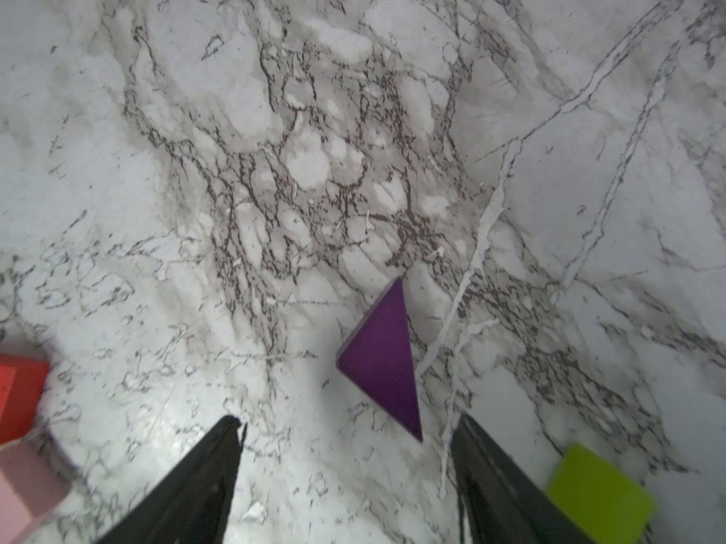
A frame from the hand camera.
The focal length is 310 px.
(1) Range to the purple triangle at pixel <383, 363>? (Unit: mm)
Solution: 122
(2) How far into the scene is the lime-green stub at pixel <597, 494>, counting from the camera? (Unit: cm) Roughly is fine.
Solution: 13
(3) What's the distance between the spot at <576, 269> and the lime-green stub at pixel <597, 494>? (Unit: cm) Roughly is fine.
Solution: 9
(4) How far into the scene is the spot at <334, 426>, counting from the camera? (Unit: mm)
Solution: 138
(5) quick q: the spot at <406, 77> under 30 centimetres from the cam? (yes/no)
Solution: yes
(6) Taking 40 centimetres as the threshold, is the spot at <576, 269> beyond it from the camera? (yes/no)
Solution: no
